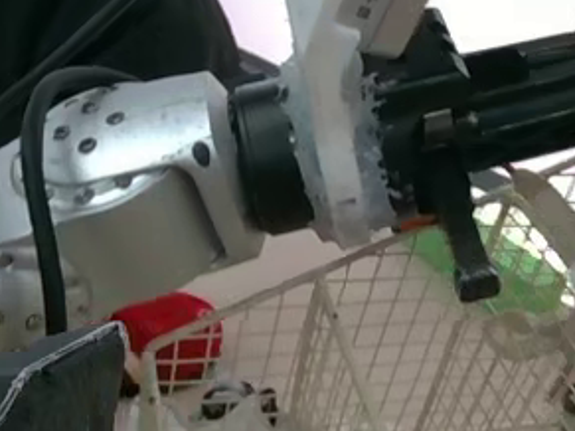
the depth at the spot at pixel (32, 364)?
80 millimeters from the camera.
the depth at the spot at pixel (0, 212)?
207 millimeters from the camera.
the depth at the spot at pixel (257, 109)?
217 millimeters from the camera.
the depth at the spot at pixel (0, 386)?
74 millimeters from the camera.
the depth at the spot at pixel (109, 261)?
216 millimeters from the camera.
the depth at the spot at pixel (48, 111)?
214 millimeters from the camera.
